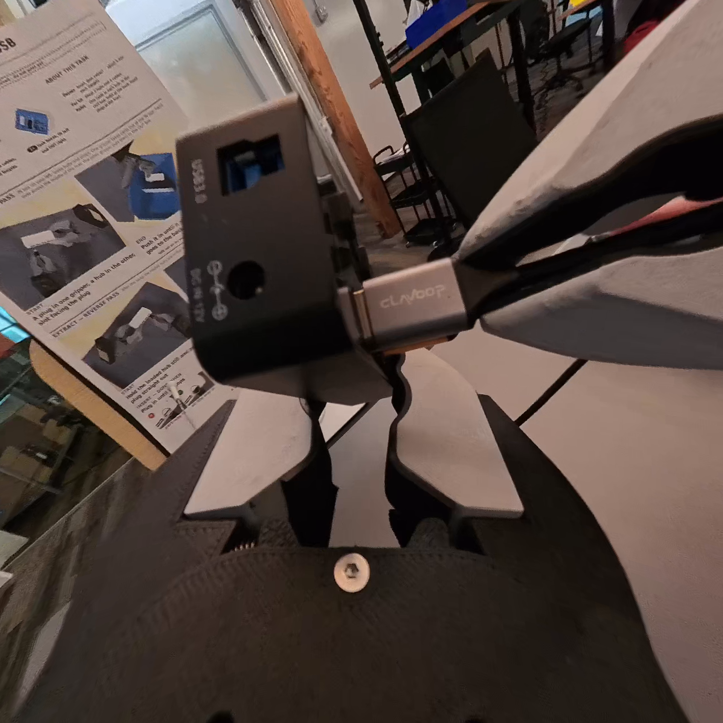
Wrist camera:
Input: I need the depth offset of the white table @ [610, 450] relative to the black USB hub @ [258, 250], please.
[A] 244 millimeters
[B] 161 millimeters
[C] 370 millimeters
Output: A
Input: I need the depth offset of the printed instruction sheet @ [78, 188] relative to the silver USB plug @ [407, 309], please.
[A] 157 millimeters
[B] 262 millimeters
Output: B
Input: I need the depth offset of the spot at pixel [479, 45] relative to the spot at pixel [185, 493], please.
[A] 4074 millimeters
[B] 1983 millimeters
Output: A
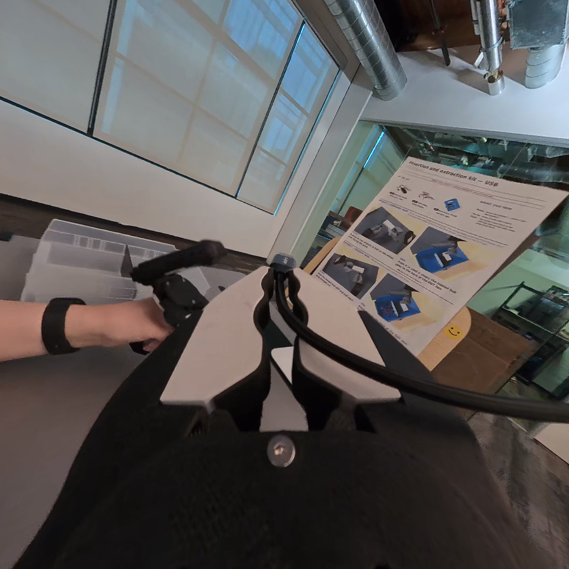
Input: I need the depth offset of the spot at pixel [330, 231] relative to the spot at pixel [287, 141], please.
[A] 1746 millimeters
[B] 628 millimeters
[C] 2913 millimeters
[D] 1047 millimeters
Output: B
Input: I need the depth offset of the spot at pixel [482, 33] relative to the spot at pixel [460, 224], please.
[A] 1332 millimeters
[B] 837 millimeters
Output: A
Input: I need the depth offset of the spot at pixel [387, 167] relative to the spot at pixel [138, 338], please.
[A] 4351 millimeters
[B] 7718 millimeters
Output: A
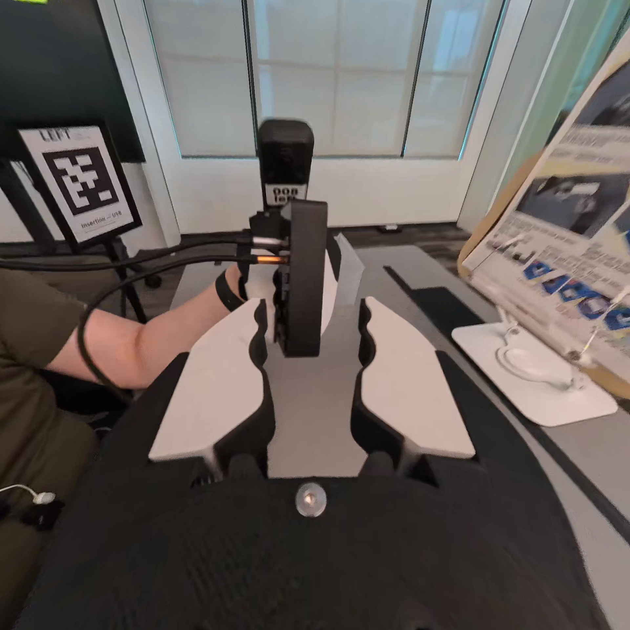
Input: I need the depth offset of the spot at pixel [104, 192] relative to the orange plug @ [270, 260], please.
[A] 589 millimeters
[B] 231 millimeters
[C] 369 millimeters
[D] 941 millimeters
Output: A
Input: I need the depth offset of the hub @ [303, 279] relative to the spot at pixel [364, 409], please.
[A] 10 millimeters
[B] 22 millimeters
[C] 104 millimeters
[D] 48 millimeters
Output: C
